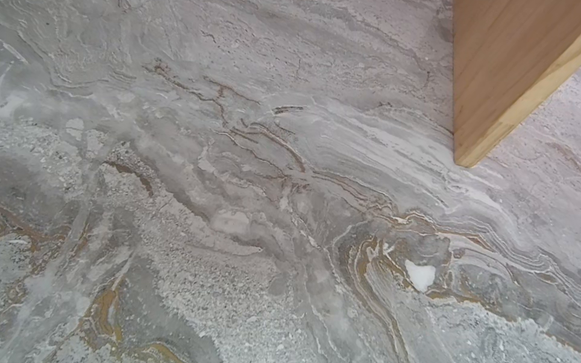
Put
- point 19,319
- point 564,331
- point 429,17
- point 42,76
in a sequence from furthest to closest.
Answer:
point 429,17 > point 42,76 > point 564,331 > point 19,319

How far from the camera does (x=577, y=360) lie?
25.8 centimetres

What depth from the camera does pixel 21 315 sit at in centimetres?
23.6

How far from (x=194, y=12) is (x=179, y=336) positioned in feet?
0.78

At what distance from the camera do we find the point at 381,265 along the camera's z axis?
270 millimetres

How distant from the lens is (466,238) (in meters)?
0.28

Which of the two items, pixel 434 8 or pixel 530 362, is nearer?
pixel 530 362

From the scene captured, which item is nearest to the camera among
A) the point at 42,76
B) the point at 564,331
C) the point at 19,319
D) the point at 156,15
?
the point at 19,319

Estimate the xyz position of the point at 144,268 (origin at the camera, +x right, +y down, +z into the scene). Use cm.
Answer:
(-8.7, 4.9, 25.3)

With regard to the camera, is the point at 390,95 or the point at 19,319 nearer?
the point at 19,319

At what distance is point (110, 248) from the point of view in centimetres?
25.5

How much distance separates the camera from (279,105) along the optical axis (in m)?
0.31

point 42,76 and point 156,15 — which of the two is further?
point 156,15

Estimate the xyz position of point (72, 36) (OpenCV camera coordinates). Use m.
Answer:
(-0.166, -0.105, 0.316)

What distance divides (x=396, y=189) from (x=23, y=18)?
30.8 centimetres

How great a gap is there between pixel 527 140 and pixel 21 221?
0.37 meters

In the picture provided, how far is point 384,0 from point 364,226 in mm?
214

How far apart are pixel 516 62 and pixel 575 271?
15.0 centimetres

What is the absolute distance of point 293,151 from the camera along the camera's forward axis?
297 mm

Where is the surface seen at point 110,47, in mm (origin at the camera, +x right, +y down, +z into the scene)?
(-137, -97, 316)

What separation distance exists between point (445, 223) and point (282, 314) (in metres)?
0.13

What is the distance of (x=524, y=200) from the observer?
30.2 centimetres

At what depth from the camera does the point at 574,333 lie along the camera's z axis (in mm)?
265
